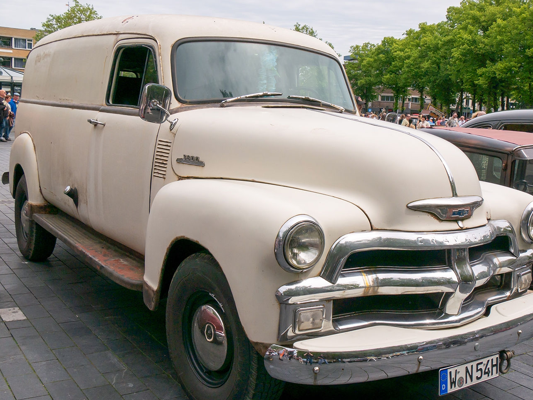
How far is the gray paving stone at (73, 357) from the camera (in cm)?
372.7
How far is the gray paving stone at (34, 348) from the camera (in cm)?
379.1
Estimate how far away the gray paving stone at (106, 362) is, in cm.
369.1
